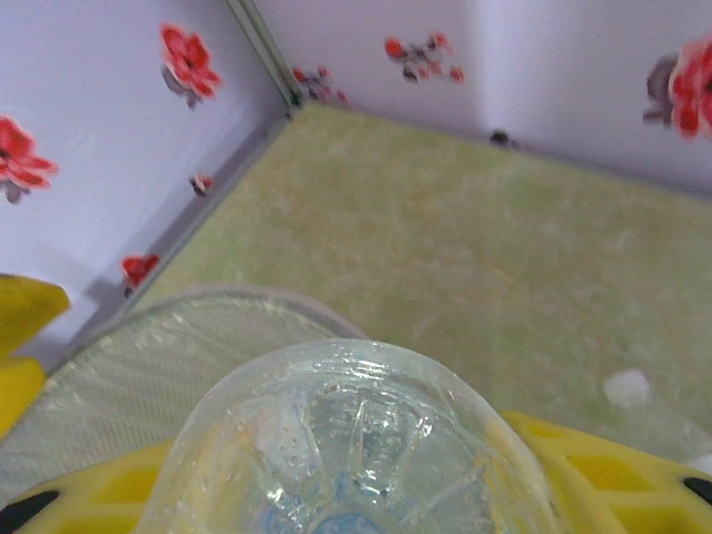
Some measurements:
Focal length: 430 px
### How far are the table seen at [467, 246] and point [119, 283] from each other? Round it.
around 56 cm

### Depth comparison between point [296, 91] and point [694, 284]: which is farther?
point [296, 91]

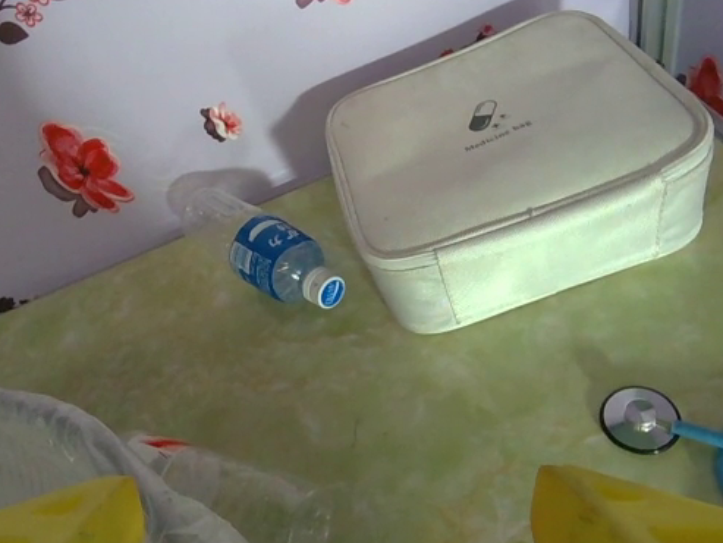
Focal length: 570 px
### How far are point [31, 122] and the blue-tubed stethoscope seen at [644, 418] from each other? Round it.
around 58 cm

